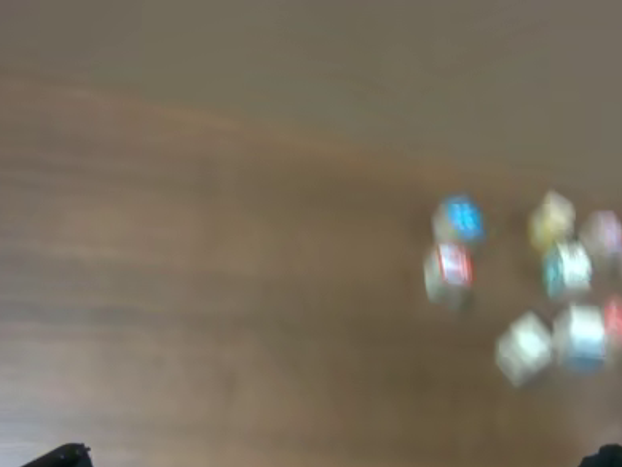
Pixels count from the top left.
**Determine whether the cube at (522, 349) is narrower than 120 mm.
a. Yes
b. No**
a

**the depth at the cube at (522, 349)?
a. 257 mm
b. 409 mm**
b

